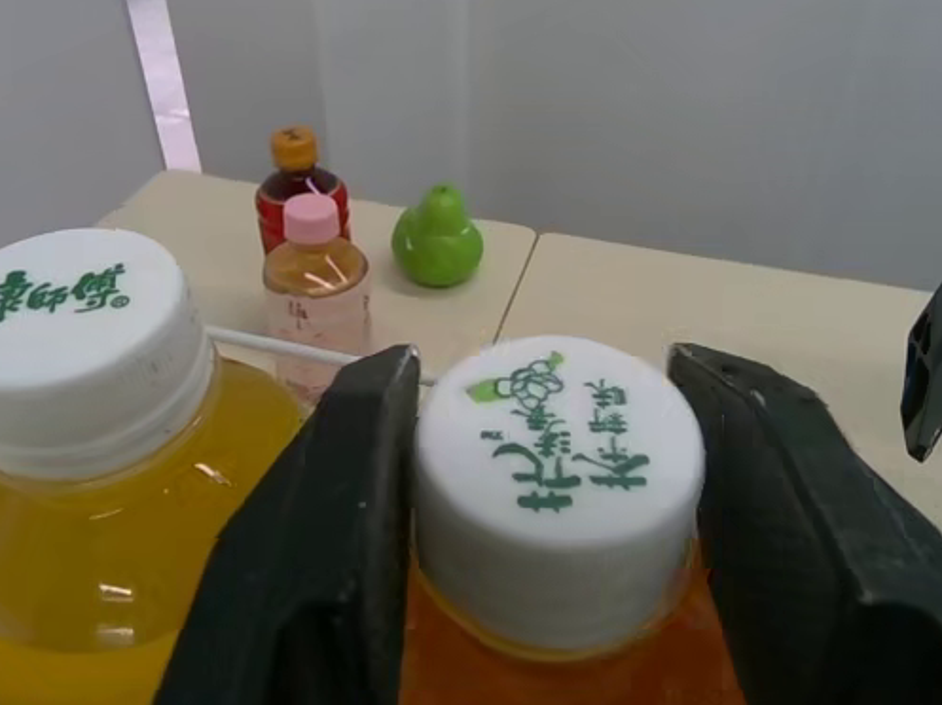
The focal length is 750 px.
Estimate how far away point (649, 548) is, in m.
0.072
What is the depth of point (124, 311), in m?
0.090
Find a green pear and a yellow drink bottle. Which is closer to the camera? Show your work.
Green pear: pixel (438, 241), depth ≈ 56.3 cm
Yellow drink bottle: pixel (61, 484), depth ≈ 9.3 cm
Depths: 9.3 < 56.3
Closer to the camera: yellow drink bottle
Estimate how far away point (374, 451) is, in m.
0.070
